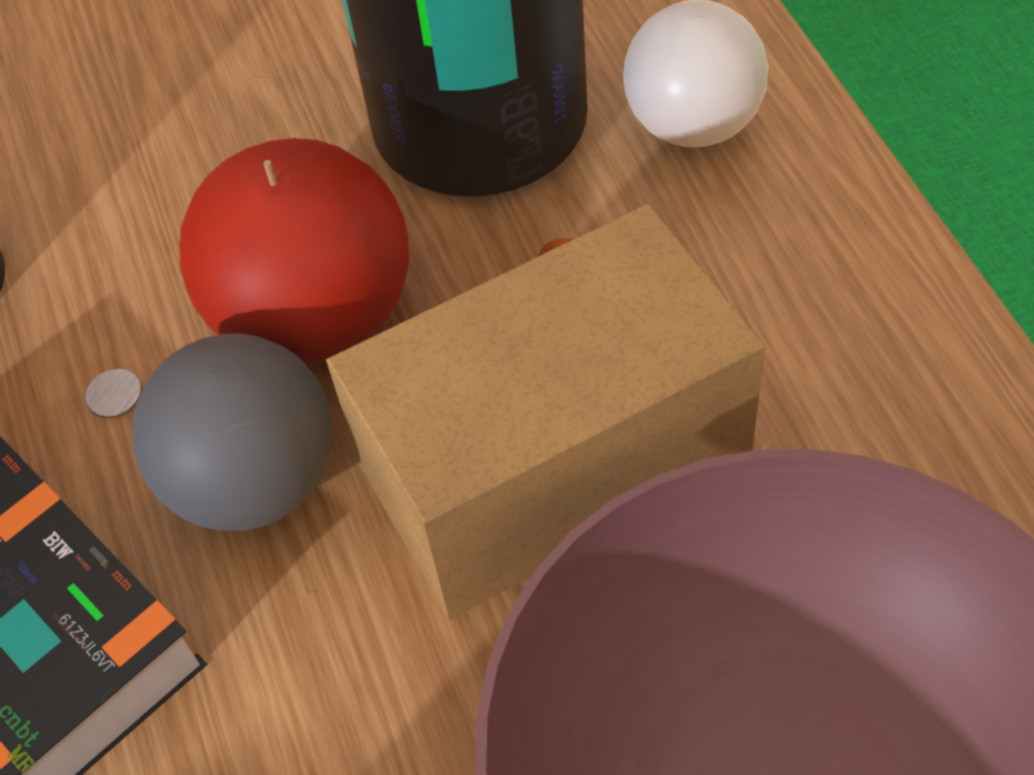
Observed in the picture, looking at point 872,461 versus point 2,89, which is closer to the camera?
point 872,461

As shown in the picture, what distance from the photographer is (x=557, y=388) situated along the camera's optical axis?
453 millimetres

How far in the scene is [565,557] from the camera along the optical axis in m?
0.436

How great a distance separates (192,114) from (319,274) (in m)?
0.169

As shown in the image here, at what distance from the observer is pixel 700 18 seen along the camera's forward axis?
0.555m

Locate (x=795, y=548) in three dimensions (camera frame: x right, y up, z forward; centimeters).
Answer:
(8.8, -5.1, 46.5)

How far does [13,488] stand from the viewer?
49.7 centimetres

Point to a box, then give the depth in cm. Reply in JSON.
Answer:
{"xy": [546, 400], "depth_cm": 45.1}

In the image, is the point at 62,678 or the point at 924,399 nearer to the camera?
the point at 62,678

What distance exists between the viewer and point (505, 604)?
0.492 meters

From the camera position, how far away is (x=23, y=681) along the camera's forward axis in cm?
45.8

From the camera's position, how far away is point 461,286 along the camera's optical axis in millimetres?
566

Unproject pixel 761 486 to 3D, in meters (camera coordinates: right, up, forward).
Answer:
(0.076, -0.031, 0.455)

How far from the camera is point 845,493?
45.3 cm

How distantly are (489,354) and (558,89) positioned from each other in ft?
0.461

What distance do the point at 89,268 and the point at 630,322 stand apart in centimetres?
24.0

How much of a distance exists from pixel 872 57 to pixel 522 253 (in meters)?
1.288

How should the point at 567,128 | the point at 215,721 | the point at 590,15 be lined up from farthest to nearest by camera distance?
the point at 590,15
the point at 567,128
the point at 215,721
